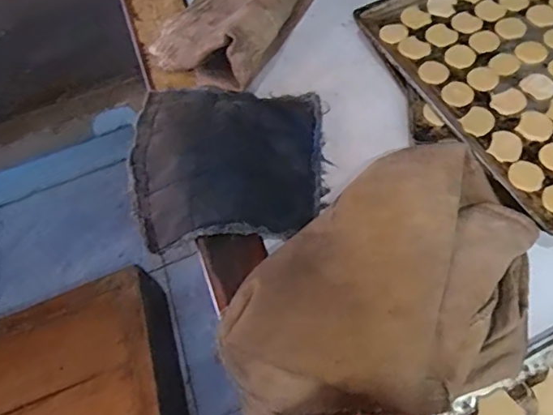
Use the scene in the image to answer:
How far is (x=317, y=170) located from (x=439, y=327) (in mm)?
195

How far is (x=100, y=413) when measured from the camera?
1.060 metres

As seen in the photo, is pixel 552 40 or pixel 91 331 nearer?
pixel 552 40

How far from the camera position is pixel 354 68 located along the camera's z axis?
1.871 ft

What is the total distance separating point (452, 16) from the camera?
0.539 m

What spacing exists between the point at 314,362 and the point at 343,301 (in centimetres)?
5.0

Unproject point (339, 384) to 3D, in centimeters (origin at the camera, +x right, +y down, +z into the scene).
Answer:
(4.7, 12.4, 37.6)

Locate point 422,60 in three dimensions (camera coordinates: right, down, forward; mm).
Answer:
(152, -153, 516)

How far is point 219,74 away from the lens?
22.21 inches

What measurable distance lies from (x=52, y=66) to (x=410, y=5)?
0.988m

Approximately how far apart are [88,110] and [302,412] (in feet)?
3.903

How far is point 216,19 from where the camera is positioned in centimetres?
59.0

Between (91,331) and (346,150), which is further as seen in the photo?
(91,331)

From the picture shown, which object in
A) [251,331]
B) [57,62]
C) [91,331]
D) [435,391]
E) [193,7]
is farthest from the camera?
[57,62]

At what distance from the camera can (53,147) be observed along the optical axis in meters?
1.438

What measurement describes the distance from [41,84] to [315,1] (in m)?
0.907

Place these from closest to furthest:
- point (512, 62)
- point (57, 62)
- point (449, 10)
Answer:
point (512, 62), point (449, 10), point (57, 62)

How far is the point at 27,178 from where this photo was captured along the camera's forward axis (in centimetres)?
151.5

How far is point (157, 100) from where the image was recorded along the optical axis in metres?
0.555

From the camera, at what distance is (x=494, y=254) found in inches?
14.89

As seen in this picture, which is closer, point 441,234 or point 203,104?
point 441,234

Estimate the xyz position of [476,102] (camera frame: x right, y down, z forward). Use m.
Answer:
(0.192, -0.101, 0.471)

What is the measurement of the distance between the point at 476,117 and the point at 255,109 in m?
0.219
